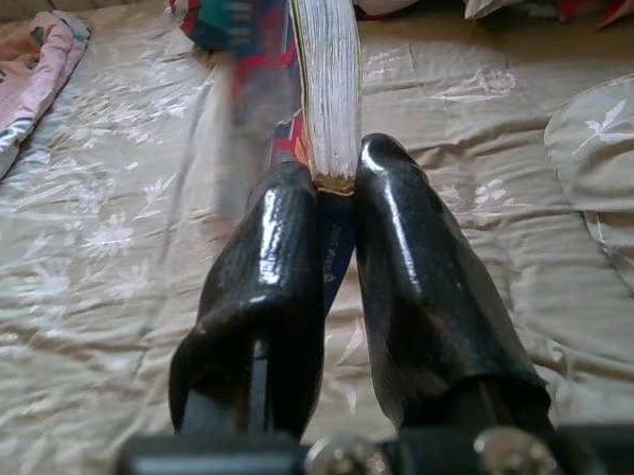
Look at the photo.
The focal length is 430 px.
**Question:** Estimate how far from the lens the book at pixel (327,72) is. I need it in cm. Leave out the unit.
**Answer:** 8.4

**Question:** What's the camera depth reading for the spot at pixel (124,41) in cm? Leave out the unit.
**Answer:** 107.5

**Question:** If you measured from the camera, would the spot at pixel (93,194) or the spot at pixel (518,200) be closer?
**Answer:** spot at pixel (518,200)

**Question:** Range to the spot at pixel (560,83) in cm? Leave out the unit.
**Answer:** 68.5

